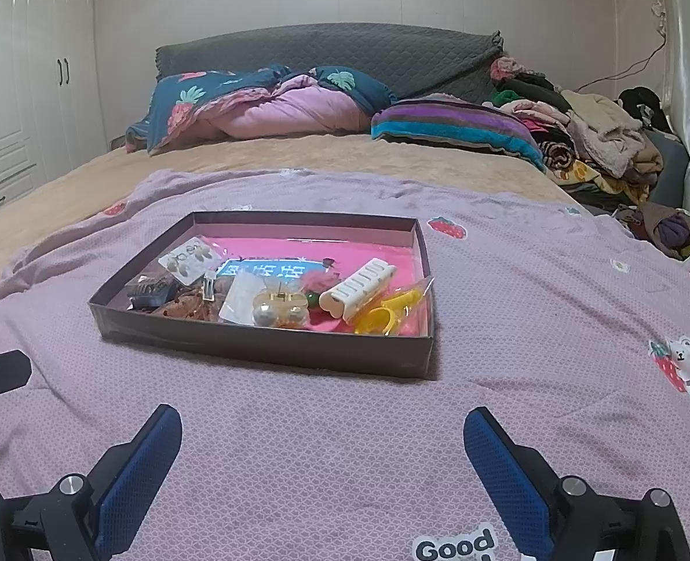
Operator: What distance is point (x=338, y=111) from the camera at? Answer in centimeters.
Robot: 126.1cm
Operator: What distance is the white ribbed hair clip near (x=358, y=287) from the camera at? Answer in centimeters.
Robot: 29.0cm
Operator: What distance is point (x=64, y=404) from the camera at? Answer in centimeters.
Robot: 20.4cm
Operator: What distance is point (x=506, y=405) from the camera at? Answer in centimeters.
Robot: 22.2cm
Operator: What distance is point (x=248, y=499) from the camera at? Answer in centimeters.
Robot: 16.8cm
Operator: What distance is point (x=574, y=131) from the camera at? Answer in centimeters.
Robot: 133.1cm
